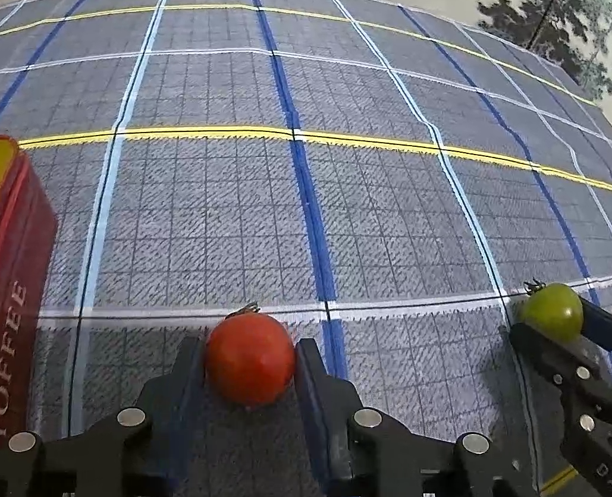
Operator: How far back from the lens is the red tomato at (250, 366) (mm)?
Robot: 106
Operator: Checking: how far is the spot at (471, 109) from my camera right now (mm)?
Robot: 290
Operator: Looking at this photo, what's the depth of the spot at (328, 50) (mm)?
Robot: 287
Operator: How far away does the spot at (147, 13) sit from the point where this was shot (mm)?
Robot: 280
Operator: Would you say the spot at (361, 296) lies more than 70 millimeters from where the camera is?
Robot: Yes.
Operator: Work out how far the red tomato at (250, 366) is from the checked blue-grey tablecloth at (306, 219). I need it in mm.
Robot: 88
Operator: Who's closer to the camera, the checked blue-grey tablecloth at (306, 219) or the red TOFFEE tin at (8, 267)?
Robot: red TOFFEE tin
